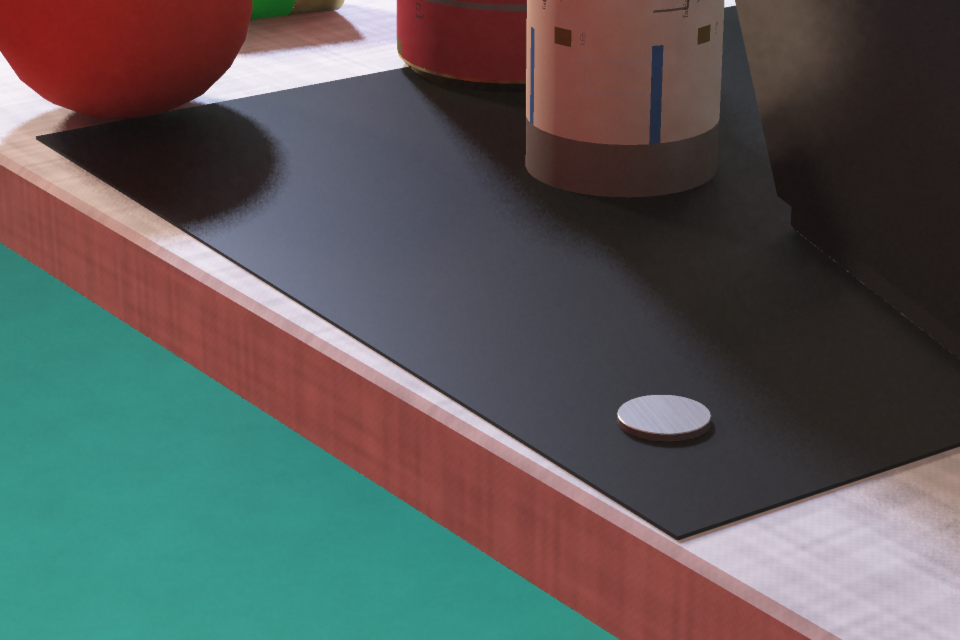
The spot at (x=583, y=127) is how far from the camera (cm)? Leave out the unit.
63.8

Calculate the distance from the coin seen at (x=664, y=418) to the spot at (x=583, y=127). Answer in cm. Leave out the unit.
15.1

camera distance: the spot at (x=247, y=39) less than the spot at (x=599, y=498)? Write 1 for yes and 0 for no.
0

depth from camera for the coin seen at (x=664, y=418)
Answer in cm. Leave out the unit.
50.7

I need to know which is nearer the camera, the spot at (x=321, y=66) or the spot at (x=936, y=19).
spot at (x=936, y=19)

